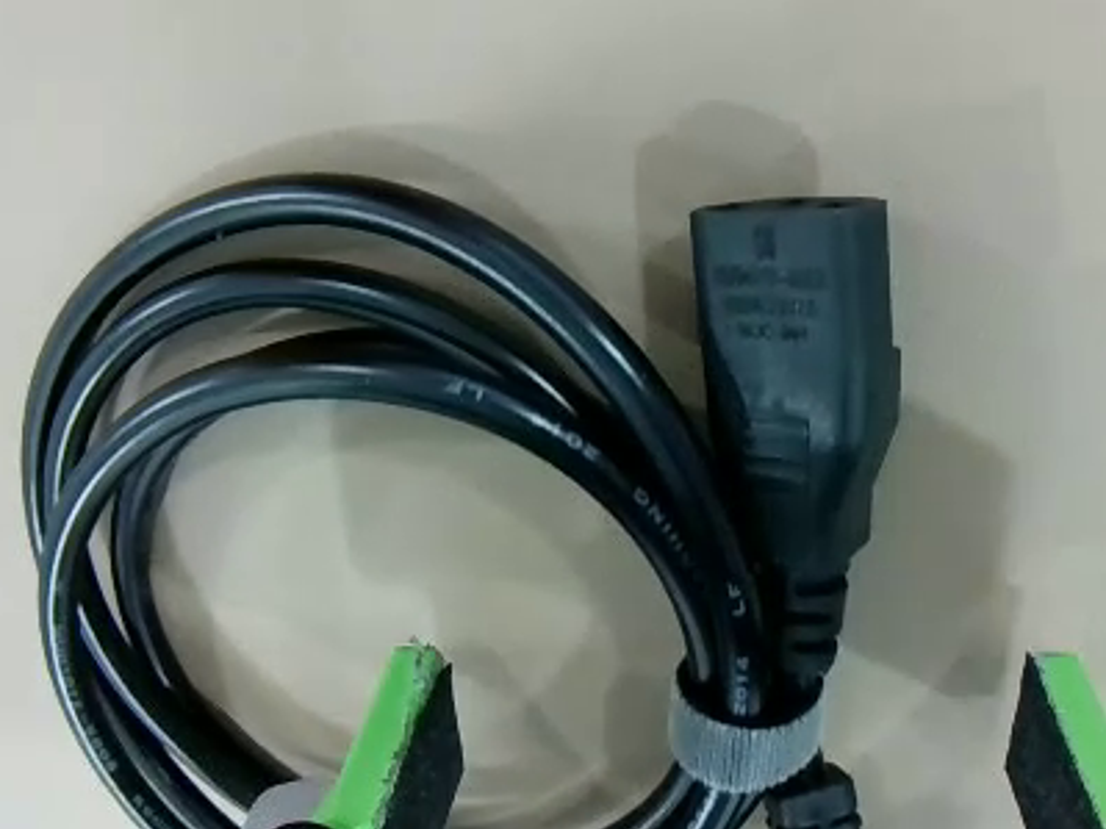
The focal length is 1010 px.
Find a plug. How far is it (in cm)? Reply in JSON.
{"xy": [791, 273], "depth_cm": 11.0}
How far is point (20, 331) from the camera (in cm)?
13.6
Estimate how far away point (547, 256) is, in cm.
13.1
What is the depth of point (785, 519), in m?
0.122
